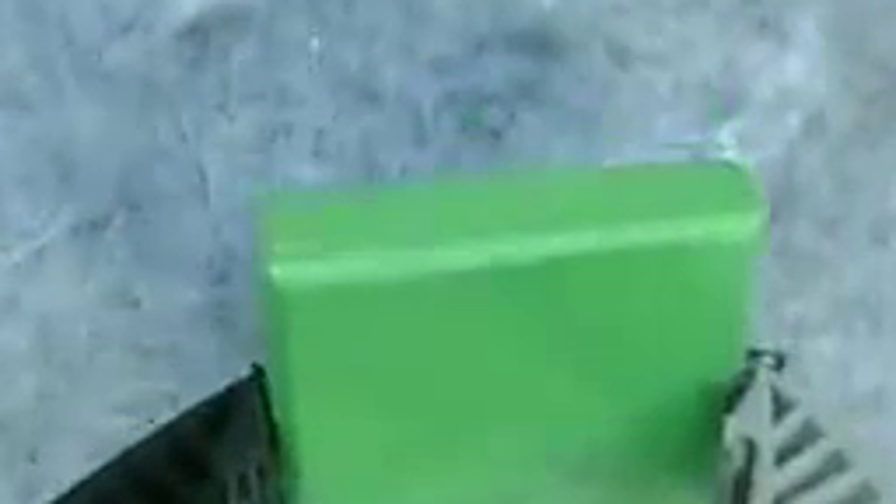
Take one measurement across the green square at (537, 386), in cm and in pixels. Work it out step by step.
Real span ≈ 3.6 cm
Endpoints: (270, 410), (740, 369)
Apparent span = √((740 − 270)² + (410 − 369)²) = 472 px
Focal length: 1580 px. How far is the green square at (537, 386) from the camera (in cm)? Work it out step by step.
Depth = focal length × real span / apparent span = 1580 × 3.6 / 472 = 12.1 cm
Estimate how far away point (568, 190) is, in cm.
11.9
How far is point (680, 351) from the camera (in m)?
0.120
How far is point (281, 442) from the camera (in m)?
0.124
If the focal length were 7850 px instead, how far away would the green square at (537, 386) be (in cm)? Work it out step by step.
Depth = focal length × real span / apparent span = 7850 × 3.6 / 472 = 59.9 cm
